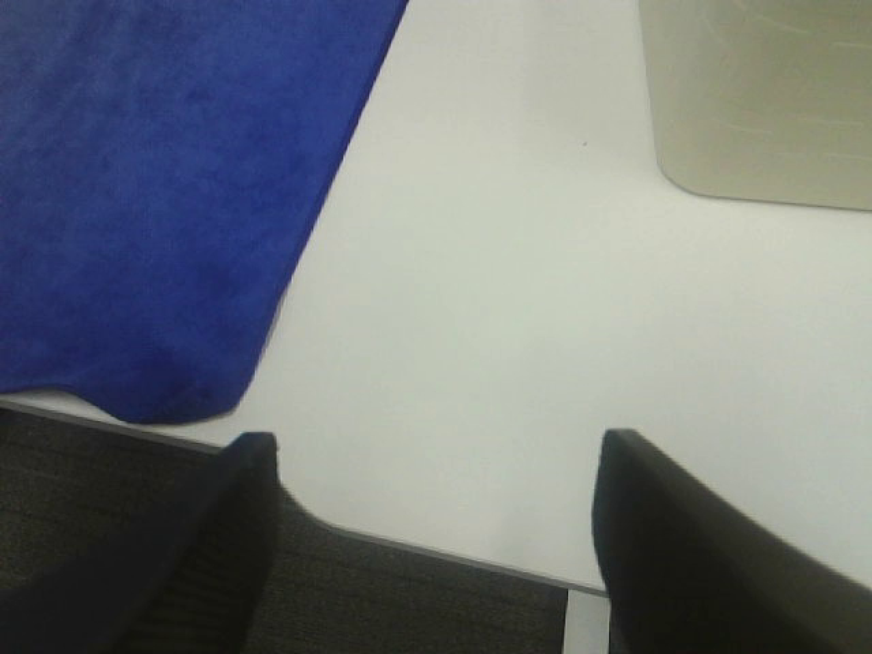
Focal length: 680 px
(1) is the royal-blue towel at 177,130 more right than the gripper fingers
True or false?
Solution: false
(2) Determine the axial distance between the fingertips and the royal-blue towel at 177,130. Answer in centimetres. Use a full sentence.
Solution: Measured along the approach axis, the fingertips are short of the royal-blue towel at 177,130 by 34.1 cm.
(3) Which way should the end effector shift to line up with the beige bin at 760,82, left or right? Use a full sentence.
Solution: The beige bin at 760,82 lies to the gripper's right.
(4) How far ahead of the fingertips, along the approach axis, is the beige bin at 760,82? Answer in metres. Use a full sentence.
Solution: In the pointing direction, the distance still to close between the jaws and the beige bin at 760,82 is 0.241 m.
